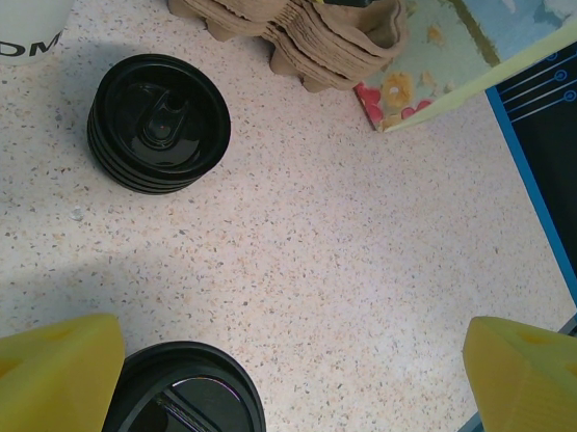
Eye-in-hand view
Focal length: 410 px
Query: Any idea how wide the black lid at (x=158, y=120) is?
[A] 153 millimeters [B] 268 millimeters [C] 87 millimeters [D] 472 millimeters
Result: [C]
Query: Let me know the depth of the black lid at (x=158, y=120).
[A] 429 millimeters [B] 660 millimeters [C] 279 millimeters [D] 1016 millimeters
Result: [C]
